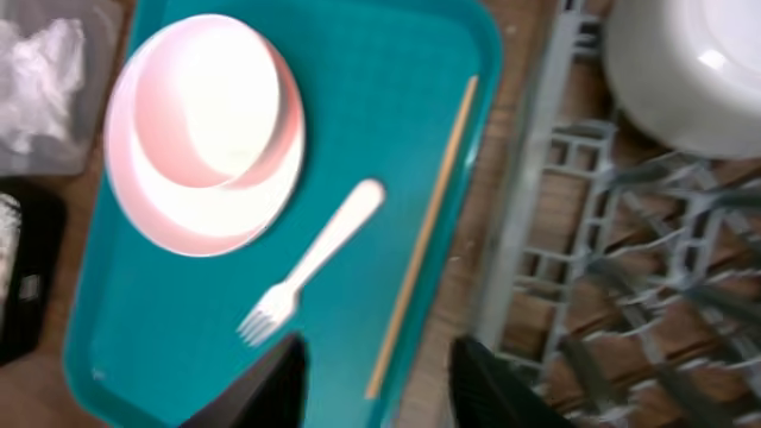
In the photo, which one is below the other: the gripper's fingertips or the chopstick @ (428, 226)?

the gripper's fingertips

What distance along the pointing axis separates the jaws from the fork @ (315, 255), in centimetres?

17.6 centimetres

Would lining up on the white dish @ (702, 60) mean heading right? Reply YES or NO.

YES

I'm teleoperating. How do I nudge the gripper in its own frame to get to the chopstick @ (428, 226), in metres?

right by 0.035 metres; down by 0.049 metres; forward by 0.168 metres

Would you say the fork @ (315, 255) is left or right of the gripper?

left

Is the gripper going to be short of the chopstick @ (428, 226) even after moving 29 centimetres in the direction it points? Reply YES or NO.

NO

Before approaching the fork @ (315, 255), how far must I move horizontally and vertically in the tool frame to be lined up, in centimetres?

left by 4.7 centimetres; down by 7.7 centimetres

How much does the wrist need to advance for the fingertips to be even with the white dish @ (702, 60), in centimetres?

9.2 centimetres

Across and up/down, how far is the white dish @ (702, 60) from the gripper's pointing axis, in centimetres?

right by 12.8 centimetres; up by 6.3 centimetres

